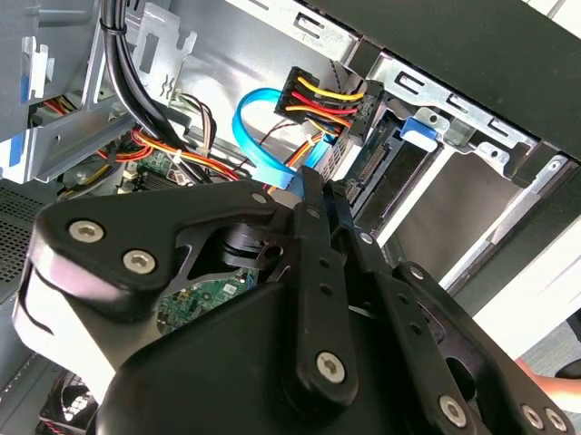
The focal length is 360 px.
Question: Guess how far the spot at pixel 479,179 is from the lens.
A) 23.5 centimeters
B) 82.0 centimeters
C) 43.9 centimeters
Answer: A

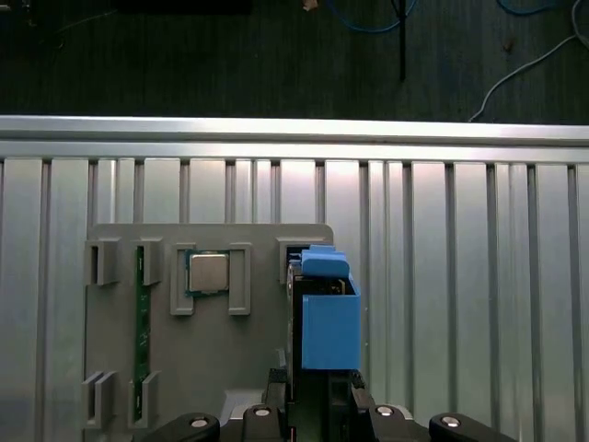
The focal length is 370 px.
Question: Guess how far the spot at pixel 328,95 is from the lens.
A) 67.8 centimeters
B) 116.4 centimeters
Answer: B

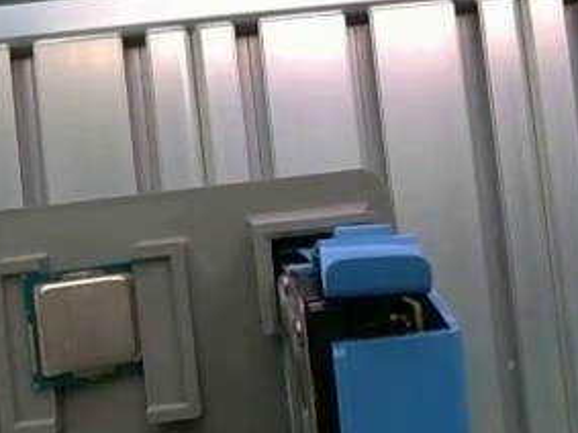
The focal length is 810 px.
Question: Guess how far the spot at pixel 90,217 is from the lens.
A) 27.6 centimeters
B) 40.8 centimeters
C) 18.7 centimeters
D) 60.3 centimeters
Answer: A

